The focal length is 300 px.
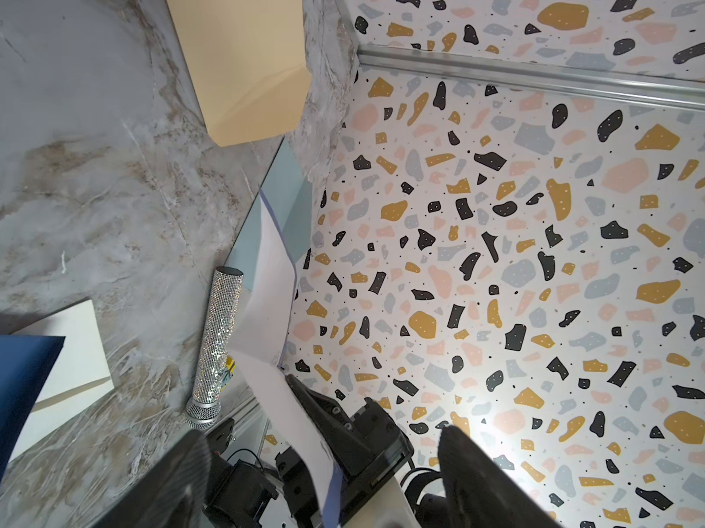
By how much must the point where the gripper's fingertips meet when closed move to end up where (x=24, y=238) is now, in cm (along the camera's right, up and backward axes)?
(-22.4, 7.1, -9.6)

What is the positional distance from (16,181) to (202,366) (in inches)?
11.24

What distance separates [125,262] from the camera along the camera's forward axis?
0.265m

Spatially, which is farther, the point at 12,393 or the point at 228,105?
the point at 228,105

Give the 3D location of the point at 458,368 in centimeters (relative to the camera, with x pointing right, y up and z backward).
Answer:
(23.2, -22.1, -68.1)

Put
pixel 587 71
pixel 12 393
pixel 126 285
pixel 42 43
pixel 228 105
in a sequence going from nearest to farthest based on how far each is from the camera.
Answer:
pixel 42 43 → pixel 12 393 → pixel 126 285 → pixel 228 105 → pixel 587 71

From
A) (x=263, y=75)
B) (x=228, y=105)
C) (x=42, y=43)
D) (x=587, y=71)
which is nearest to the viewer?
(x=42, y=43)

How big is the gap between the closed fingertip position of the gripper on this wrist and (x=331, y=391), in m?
0.703

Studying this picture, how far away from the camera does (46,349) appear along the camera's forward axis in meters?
0.209

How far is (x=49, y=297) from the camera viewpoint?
0.214m

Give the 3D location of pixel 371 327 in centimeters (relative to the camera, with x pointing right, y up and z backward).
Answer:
(4.2, -14.5, -71.2)

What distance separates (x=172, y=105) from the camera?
0.872ft

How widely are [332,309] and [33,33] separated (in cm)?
62.4

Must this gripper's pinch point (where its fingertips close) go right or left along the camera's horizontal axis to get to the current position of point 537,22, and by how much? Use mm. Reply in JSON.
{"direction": "right", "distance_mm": 276}

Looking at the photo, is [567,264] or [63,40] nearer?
[63,40]

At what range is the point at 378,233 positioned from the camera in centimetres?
69.1

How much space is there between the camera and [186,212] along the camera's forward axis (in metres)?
0.316

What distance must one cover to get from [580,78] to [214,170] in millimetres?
618

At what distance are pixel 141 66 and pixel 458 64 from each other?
0.558 m

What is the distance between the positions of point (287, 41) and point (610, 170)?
1.967 feet

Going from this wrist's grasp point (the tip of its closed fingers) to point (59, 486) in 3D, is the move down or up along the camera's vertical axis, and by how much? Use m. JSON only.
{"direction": "down", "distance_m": 0.158}

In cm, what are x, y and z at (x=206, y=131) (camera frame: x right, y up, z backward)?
(-15.9, 13.4, -31.1)

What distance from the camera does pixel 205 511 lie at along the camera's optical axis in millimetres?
420

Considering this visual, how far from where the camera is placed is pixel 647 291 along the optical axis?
0.601 metres

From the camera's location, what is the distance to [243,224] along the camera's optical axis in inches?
16.56

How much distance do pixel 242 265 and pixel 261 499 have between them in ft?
1.115

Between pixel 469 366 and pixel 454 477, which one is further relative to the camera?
pixel 469 366
